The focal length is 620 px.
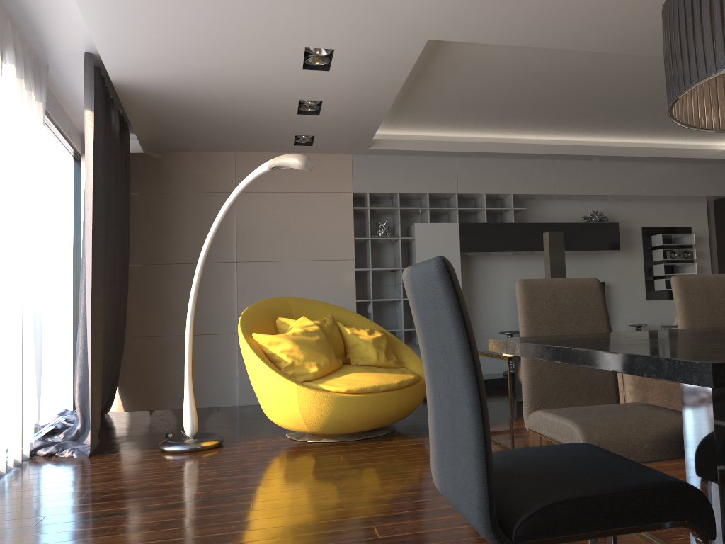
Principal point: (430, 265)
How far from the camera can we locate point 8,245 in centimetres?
357

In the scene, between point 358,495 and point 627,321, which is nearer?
point 358,495

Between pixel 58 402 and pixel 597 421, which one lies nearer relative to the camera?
pixel 597 421

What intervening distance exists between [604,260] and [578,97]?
2.57m

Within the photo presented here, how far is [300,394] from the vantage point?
3870 mm

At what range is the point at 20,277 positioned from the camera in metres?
3.79

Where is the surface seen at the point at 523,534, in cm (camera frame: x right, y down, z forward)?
(18, 51, 118)

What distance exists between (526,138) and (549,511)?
5981 mm

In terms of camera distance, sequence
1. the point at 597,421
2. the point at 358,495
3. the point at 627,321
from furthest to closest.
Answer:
the point at 627,321
the point at 358,495
the point at 597,421

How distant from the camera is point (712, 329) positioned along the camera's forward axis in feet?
6.56

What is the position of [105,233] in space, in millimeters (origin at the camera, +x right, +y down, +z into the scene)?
(-2482, -247, 4743)

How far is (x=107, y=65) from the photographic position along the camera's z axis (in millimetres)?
4005

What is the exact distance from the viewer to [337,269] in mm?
6343

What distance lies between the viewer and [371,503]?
9.16 feet

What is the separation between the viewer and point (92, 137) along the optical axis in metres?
4.17

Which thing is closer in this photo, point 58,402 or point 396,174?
point 58,402

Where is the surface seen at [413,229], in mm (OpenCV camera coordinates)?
(-182, -382, 6623)

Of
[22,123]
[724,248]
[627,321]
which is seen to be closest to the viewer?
[22,123]

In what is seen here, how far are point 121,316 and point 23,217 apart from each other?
6.03 ft

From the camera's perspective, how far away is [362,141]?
6.00 meters

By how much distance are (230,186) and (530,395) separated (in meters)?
4.66

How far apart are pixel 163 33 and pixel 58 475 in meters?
2.59

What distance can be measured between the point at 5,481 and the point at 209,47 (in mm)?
2736
